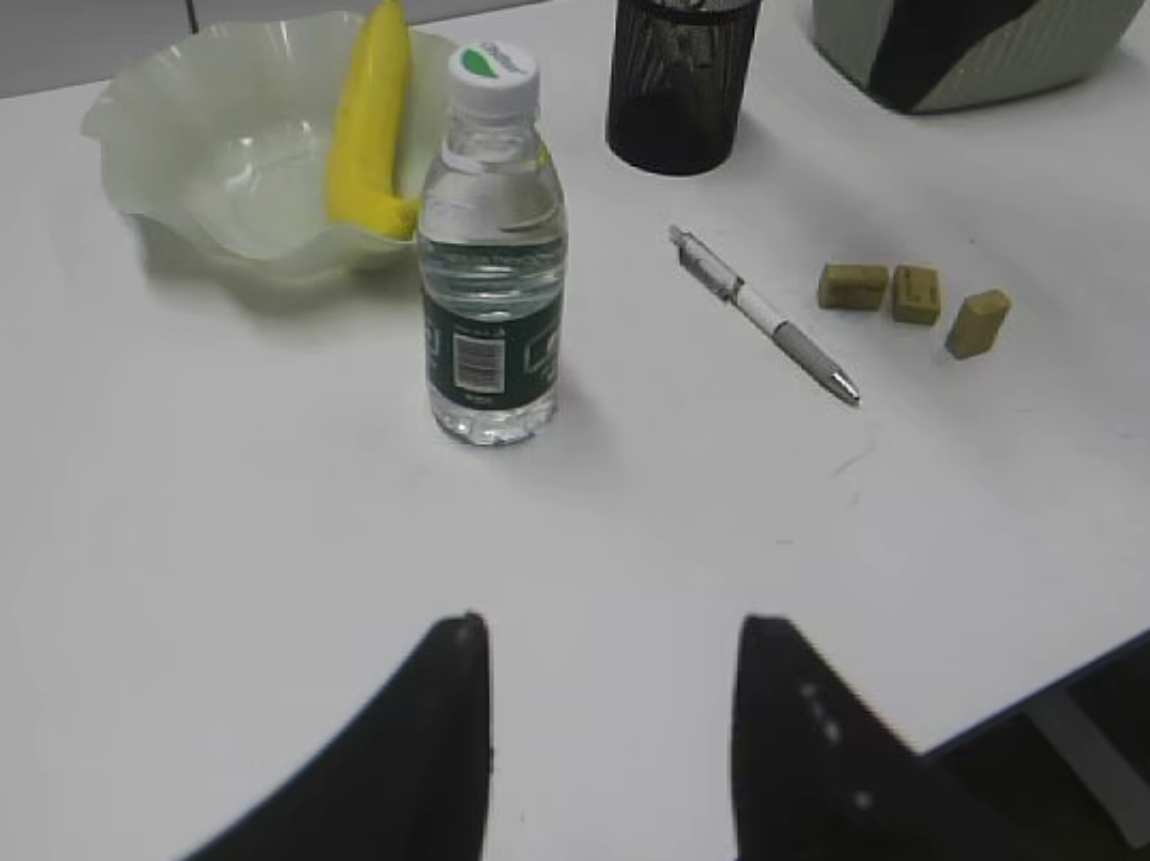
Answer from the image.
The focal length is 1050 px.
**Question:** Figure out whether the bottle or the pen holder is nearer the camera.
**Answer:** the bottle

**Question:** What's the actual width across the bottle (centimeters)?
**Answer:** roughly 5.6 centimetres

**Question:** Can you tell how far the banana is from the camera (centimeters)?
**Answer:** roughly 54.3 centimetres

